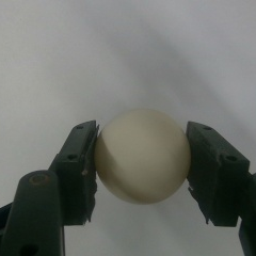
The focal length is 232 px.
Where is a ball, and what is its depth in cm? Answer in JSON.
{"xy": [143, 157], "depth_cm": 8.8}
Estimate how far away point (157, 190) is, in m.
0.09
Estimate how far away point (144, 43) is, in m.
0.18
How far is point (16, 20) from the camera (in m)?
0.17
